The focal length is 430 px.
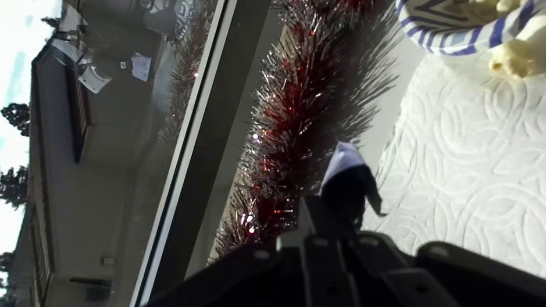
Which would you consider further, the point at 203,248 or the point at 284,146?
the point at 203,248

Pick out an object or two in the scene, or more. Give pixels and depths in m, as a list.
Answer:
- packet [348,171]: 0.163 m
- blue plate [455,40]: 0.246 m

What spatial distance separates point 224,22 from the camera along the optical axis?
24.21 inches

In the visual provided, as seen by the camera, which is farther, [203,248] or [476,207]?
[203,248]

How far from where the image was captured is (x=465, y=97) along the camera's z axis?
0.870 feet

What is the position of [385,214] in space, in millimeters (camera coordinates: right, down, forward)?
(79, 44, 305)

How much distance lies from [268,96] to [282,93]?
1.3cm

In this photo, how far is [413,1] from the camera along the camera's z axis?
289 millimetres

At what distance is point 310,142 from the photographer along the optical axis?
0.416 metres

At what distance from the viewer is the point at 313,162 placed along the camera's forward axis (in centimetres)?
40.9

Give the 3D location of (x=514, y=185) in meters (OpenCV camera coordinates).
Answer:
(0.124, 0.017, 0.229)

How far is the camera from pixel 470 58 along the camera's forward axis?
273 mm

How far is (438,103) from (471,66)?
0.028 m

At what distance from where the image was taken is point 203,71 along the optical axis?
0.649 m

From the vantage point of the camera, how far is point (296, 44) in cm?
40.9

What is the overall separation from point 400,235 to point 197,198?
393 mm

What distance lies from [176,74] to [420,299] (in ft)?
2.794

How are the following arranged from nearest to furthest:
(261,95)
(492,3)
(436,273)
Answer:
(436,273) < (492,3) < (261,95)
